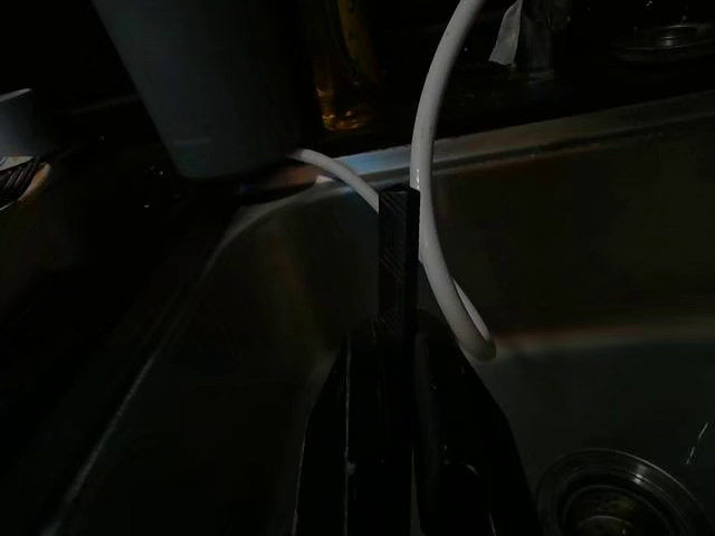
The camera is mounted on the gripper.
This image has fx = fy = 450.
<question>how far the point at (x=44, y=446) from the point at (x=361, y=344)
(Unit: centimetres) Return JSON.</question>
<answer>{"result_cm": 14.5}</answer>
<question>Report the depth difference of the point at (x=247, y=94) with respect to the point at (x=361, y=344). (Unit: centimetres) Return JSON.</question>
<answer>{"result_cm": 23.3}</answer>
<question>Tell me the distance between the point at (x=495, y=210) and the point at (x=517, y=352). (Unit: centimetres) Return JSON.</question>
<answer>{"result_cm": 12.8}</answer>
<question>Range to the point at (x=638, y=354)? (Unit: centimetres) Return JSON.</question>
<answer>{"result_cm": 36.8}</answer>
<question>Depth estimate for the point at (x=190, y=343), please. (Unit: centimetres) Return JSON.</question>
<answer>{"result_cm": 24.9}</answer>
